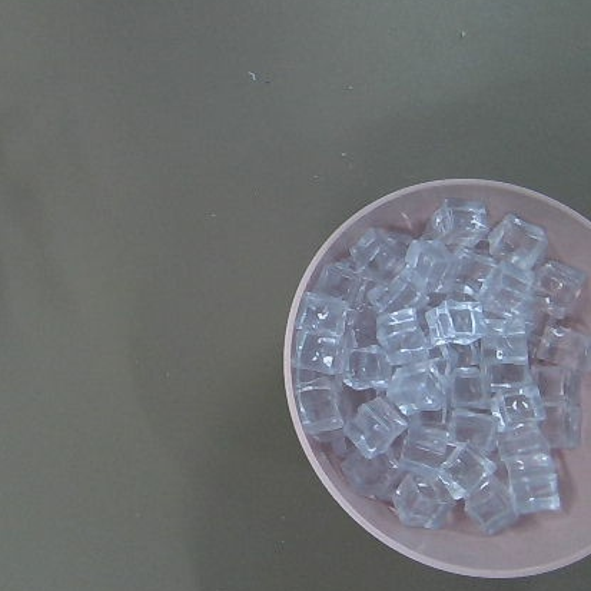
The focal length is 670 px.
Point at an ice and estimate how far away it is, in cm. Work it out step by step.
Position in the image: (517, 242)
Edge pixels: (492, 230), (542, 255)
Size in pixels = sqrt((542 - 492)^2 + (255 - 230)^2) = 56 px
Physical size: about 3.0 cm
Depth = focal length * physical size / size in pixels = 670 * 3.0 / 56 = 35.9 cm
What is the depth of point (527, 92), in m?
0.467
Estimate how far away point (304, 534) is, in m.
0.410
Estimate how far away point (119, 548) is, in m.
0.408
